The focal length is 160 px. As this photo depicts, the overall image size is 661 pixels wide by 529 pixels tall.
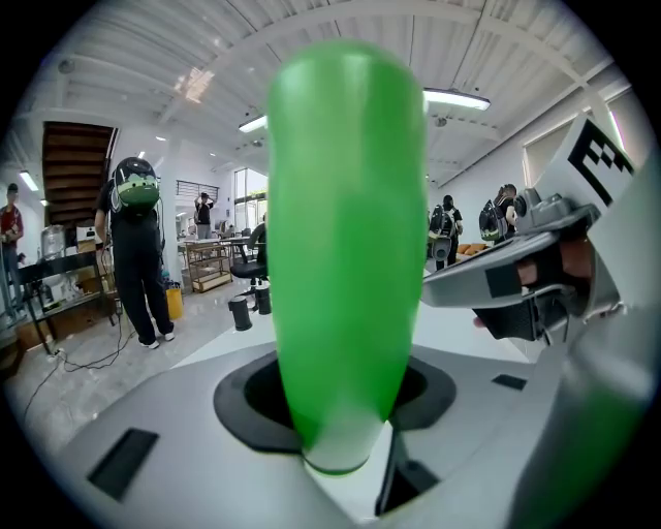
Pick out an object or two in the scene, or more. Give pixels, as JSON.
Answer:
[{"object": "person", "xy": [137, 259]}, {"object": "bottle", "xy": [346, 259]}]

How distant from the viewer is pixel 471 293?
0.265 feet

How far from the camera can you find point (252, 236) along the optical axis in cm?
45.5

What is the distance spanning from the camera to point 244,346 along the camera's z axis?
1.001 ft

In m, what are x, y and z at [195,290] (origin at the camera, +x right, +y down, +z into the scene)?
(-2.080, 0.422, 1.911)

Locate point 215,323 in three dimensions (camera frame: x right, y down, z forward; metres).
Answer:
(-1.160, 0.603, 1.277)

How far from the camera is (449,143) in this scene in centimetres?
237.8

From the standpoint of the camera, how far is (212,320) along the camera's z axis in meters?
1.315

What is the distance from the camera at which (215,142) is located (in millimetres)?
2201

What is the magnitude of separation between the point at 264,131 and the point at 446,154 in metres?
4.120

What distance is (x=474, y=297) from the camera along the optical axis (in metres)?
0.079

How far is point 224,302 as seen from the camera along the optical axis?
1.719 meters
